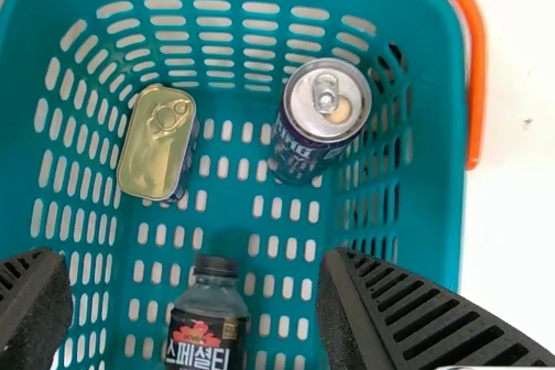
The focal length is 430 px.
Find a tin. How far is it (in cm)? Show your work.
Location: (326, 100)
Endpoints: (279, 109), (356, 135)
Size in pixels = √((356 - 279)² + (135 - 109)²) = 81 px
Real size ≈ 5.0 cm
Depth = focal length × real size / size in pixels = 430 × 5.0 / 81 = 26.5 cm
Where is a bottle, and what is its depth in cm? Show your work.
Location: (208, 315)
Endpoints: (166, 352), (242, 362)
Size in pixels = √((242 - 166)² + (362 - 352)²) = 77 px
Real size ≈ 6.2 cm
Depth = focal length × real size / size in pixels = 430 × 6.2 / 77 = 34.6 cm
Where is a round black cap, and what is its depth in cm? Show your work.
Location: (208, 265)
Endpoints: (194, 264), (236, 268)
Size in pixels = √((236 - 194)² + (268 - 264)²) = 42 px
Real size ≈ 3.7 cm
Depth = focal length × real size / size in pixels = 430 × 3.7 / 42 = 37.9 cm
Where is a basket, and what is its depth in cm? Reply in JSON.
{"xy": [86, 34], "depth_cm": 30.2}
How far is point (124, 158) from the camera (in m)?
0.38
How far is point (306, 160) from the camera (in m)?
0.31
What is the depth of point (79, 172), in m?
0.33
